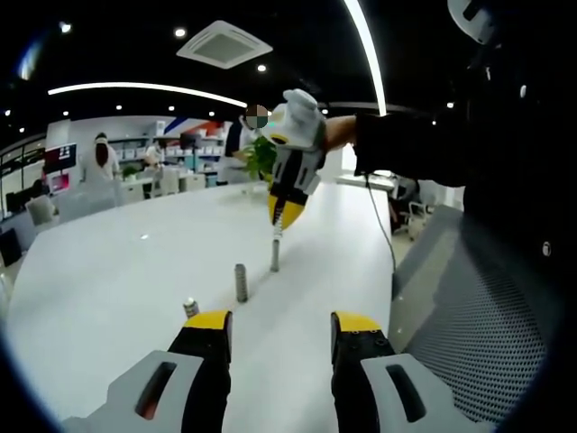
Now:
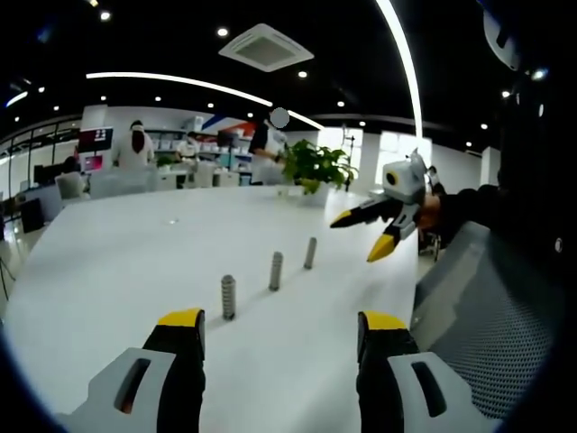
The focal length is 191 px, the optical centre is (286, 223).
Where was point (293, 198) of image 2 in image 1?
[258, 196]
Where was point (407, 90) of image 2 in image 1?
[369, 75]
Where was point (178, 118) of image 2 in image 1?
[140, 125]
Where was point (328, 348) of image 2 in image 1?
[306, 355]
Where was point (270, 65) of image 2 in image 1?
[228, 62]
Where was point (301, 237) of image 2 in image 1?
[269, 237]
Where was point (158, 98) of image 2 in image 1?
[119, 107]
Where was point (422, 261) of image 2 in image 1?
[397, 241]
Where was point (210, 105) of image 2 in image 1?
[171, 108]
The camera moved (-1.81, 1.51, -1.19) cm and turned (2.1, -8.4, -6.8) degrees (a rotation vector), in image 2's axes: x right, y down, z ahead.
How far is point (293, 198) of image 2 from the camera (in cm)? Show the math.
Match in image 1: (258, 196)
Lens distortion: small
Without the rotation = (258, 196) rotated by (-2.1, 8.4, 6.8) degrees = (289, 202)
Shift in x = 289 - 293 = -4 px, too small to triangulate
Depth by eye ~ 109.2 cm
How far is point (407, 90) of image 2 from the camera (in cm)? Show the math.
Match in image 1: (369, 75)
Lens distortion: too large to triangulate
Depth by eye ~ 236.3 cm
